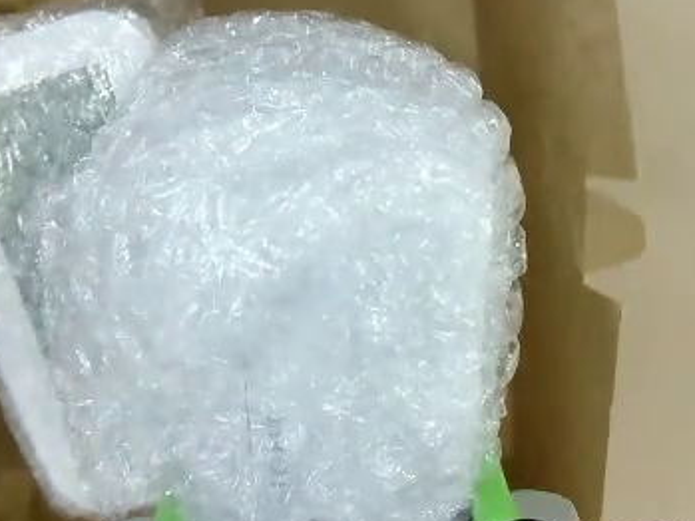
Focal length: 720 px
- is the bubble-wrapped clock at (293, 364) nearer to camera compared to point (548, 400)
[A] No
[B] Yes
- B
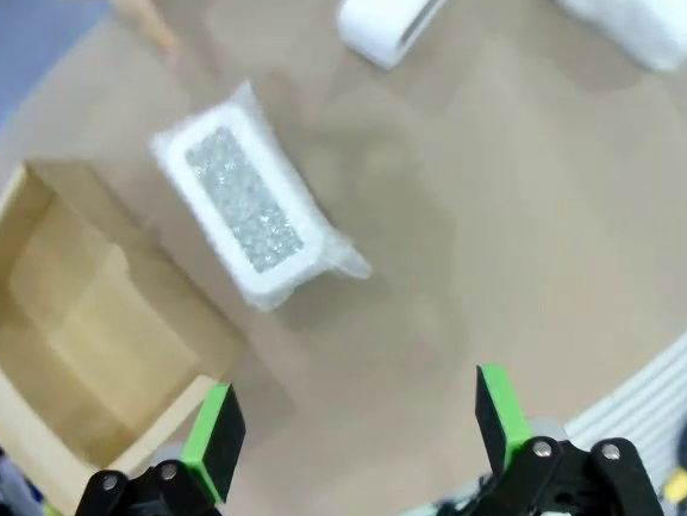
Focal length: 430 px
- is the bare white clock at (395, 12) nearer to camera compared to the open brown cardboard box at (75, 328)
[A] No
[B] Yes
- B
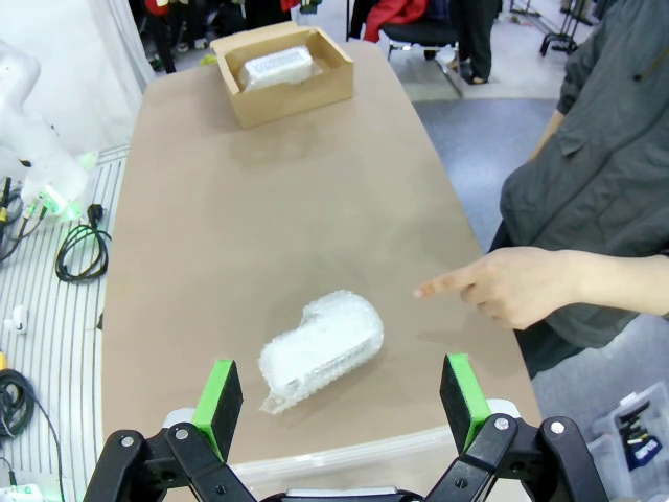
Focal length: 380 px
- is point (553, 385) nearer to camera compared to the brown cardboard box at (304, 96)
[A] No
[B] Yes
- A
